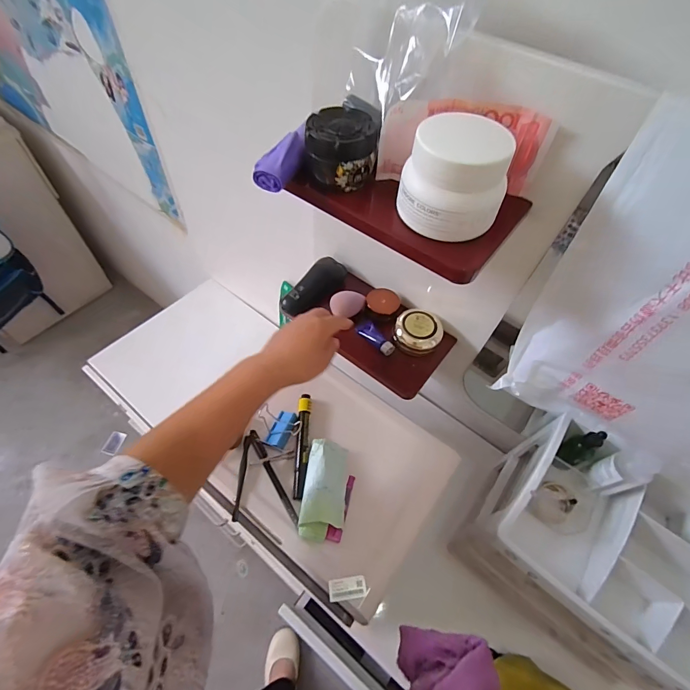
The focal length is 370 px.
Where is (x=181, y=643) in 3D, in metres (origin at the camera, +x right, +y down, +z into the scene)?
(-0.141, 0.258, 0.321)

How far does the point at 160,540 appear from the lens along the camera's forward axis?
11.17 inches

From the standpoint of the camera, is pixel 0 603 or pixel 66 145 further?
pixel 66 145

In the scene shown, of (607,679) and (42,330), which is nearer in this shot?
(607,679)

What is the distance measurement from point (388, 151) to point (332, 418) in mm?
337

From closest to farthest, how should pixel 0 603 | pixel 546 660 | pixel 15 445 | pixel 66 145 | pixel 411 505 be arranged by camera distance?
1. pixel 0 603
2. pixel 411 505
3. pixel 546 660
4. pixel 66 145
5. pixel 15 445

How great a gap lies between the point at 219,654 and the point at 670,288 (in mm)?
1352

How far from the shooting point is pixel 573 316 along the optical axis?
40.1cm

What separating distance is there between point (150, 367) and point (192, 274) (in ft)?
1.811

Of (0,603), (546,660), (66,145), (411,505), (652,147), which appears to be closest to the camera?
(0,603)

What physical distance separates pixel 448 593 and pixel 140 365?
36.32 inches

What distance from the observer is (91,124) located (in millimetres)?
1168

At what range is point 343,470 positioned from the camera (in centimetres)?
47.2

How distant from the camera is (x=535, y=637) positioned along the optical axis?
1.820 feet

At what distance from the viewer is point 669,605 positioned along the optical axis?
42.1cm

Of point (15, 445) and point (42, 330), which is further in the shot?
point (42, 330)

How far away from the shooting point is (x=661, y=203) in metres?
0.297

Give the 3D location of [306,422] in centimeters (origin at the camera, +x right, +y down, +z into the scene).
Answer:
(-5.2, 10.5, 50.3)

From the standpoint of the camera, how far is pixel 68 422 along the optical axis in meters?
1.506

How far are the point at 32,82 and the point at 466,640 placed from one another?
159.3 cm

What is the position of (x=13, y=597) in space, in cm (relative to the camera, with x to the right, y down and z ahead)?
(-20.3, 15.5, 22.8)

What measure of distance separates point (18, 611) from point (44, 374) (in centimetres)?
181.3

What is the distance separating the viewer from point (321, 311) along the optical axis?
47.4 centimetres
